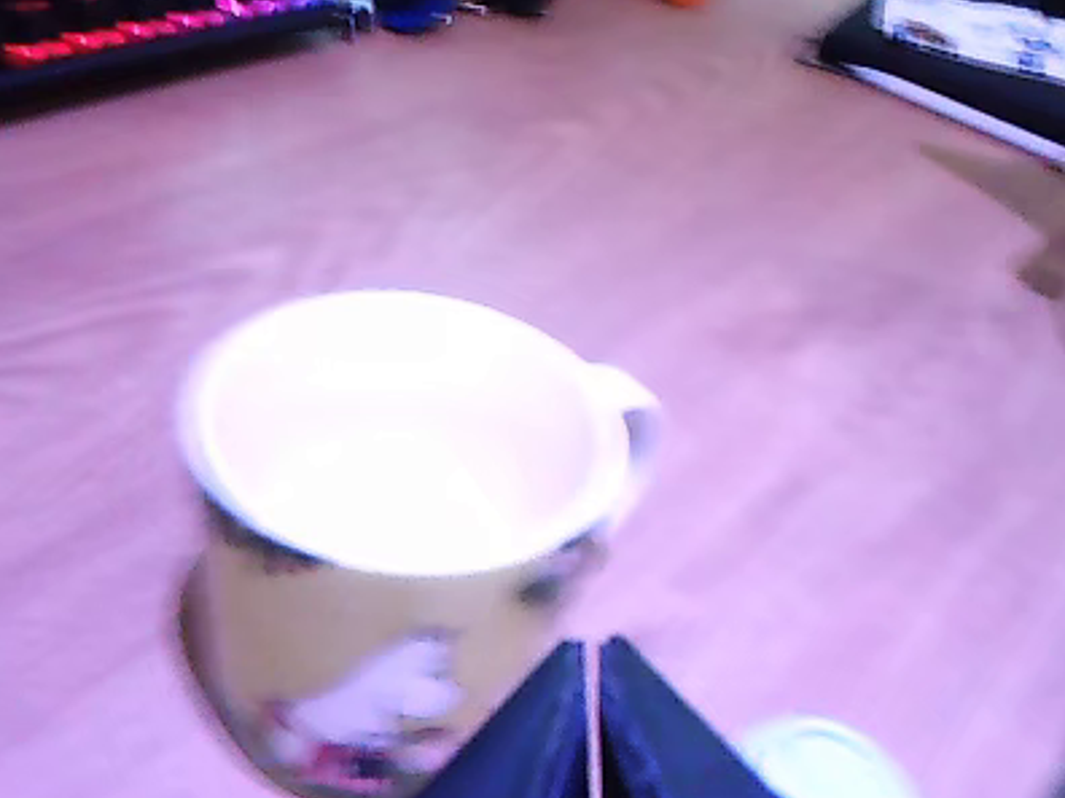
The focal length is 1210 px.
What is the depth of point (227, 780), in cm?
25.3
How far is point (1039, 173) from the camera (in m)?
0.57
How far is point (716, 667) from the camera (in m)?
0.30
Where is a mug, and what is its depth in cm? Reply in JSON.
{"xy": [410, 466], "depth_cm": 27.4}
